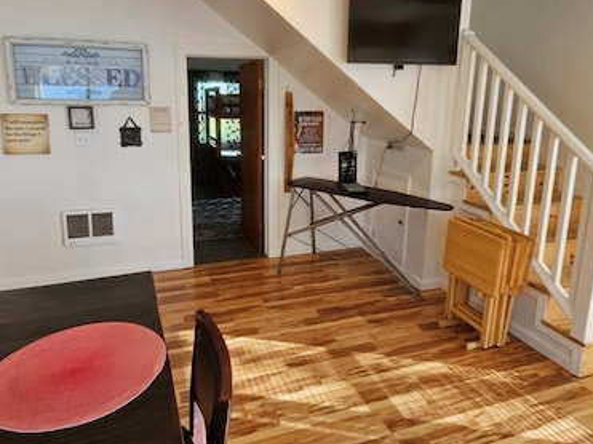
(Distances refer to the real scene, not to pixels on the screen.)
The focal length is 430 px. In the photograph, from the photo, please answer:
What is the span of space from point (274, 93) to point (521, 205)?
2137mm

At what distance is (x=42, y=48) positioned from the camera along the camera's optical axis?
9.70ft

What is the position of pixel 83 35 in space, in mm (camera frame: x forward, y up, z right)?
(3044, 1403, -1599)

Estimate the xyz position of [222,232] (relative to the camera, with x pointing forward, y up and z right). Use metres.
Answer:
(4.90, -0.10, -0.85)

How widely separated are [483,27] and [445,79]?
1353mm

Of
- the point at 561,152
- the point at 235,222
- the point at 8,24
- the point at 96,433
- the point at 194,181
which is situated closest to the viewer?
the point at 96,433

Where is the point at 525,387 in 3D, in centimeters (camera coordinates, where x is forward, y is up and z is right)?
(241, -86, 120)

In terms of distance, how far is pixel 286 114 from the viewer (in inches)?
148

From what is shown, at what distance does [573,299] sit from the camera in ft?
8.15

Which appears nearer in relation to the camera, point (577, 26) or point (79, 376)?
point (79, 376)

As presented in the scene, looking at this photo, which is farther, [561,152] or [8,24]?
[561,152]

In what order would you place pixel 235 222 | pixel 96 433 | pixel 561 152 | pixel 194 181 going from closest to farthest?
pixel 96 433, pixel 561 152, pixel 235 222, pixel 194 181

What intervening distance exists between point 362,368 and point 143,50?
2.75m

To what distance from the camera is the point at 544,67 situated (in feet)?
11.2

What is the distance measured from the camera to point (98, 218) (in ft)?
11.4

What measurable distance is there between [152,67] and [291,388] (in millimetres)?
2547

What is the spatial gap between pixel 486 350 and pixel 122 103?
10.2 feet

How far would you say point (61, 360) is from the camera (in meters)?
1.23

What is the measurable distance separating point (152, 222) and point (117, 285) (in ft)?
6.85

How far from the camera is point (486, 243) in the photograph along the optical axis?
260 cm

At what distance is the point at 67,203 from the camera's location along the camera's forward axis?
3.34 metres

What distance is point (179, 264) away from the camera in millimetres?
3833

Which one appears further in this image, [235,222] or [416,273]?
[235,222]
